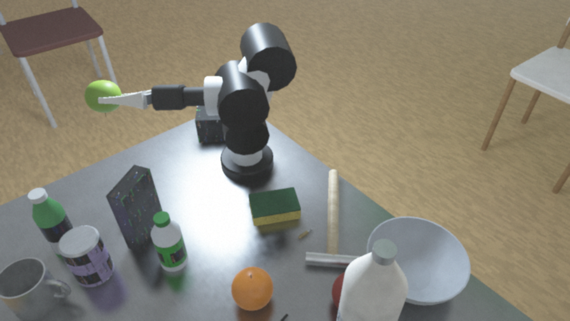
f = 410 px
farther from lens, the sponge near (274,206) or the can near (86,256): The sponge.
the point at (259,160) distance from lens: 41.4 in.
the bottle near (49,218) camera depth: 31.4 in.
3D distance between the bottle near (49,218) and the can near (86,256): 4.4 in.
